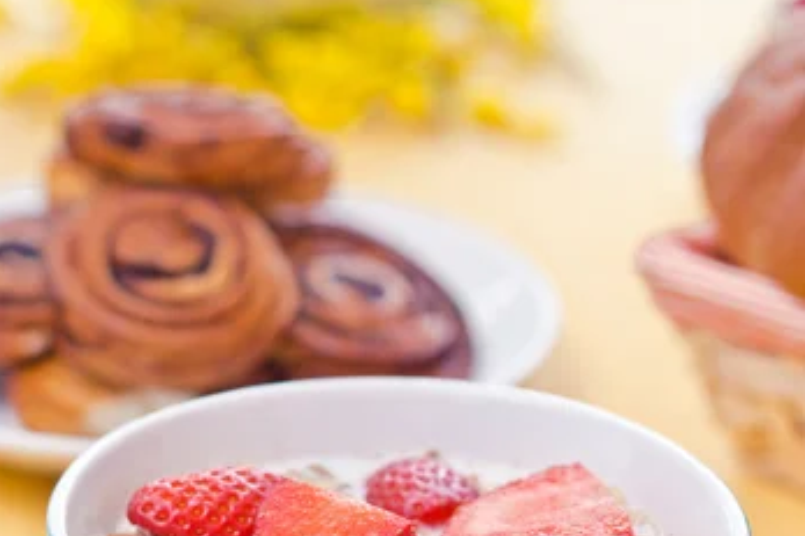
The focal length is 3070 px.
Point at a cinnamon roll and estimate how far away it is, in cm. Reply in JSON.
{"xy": [200, 142], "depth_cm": 82.5}
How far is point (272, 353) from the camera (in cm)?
81.9
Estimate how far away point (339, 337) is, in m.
0.820
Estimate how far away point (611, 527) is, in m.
0.657
